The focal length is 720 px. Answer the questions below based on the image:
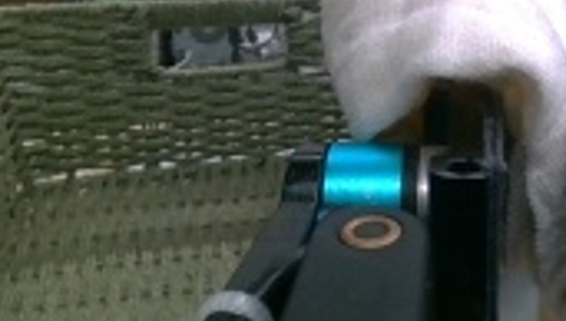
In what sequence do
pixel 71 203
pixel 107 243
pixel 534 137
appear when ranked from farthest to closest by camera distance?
pixel 71 203 > pixel 107 243 > pixel 534 137

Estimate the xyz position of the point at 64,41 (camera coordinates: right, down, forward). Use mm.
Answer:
(-122, -70, 445)

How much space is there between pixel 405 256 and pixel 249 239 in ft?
1.202

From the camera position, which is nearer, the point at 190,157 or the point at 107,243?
the point at 107,243

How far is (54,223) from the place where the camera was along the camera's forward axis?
0.452 meters

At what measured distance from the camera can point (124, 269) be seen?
0.416 meters

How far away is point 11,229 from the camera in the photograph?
1.463 feet

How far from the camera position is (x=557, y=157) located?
0.087 m

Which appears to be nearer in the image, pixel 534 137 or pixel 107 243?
pixel 534 137

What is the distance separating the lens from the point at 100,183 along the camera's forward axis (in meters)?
0.482

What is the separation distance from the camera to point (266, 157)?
49.1 cm

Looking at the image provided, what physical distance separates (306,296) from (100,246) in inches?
15.15

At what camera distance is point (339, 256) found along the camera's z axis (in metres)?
0.068

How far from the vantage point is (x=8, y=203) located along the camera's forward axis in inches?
17.84

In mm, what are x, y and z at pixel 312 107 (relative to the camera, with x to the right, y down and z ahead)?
(21, -35, 475)

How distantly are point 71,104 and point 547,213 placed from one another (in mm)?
409
